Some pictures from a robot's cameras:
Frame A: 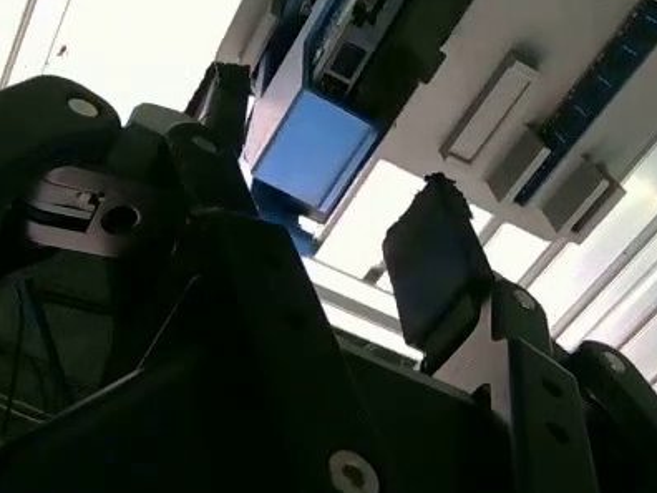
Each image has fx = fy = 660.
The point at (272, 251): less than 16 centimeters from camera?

yep

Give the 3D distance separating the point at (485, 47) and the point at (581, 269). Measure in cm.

about 15.1 centimeters

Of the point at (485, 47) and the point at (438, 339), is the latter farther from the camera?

nope

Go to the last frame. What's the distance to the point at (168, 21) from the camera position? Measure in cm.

about 28.9 centimeters

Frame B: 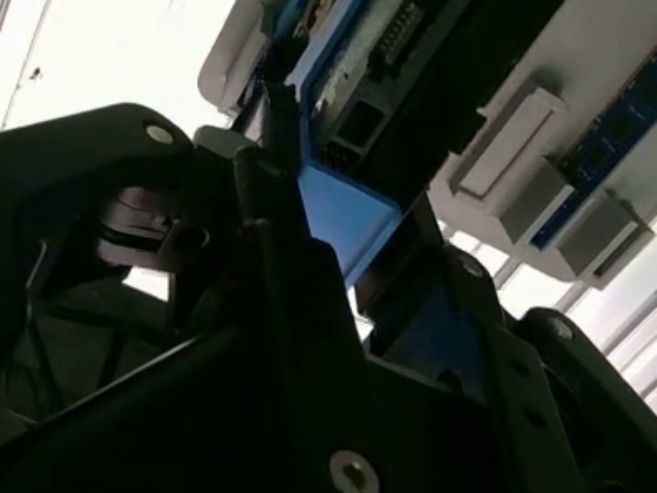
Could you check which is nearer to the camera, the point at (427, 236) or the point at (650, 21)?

the point at (427, 236)

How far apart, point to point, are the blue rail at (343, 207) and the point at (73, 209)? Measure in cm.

about 4.9 centimeters

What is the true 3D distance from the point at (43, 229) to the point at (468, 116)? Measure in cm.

about 7.0 centimeters

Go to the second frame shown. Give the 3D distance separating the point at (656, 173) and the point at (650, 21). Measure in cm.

about 7.2 centimeters

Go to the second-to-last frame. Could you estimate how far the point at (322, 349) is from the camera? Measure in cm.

about 7.8 centimeters

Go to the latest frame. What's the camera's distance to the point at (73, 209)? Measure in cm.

about 8.8 centimeters

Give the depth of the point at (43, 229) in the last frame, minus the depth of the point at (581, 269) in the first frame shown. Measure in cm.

-29.8 centimeters

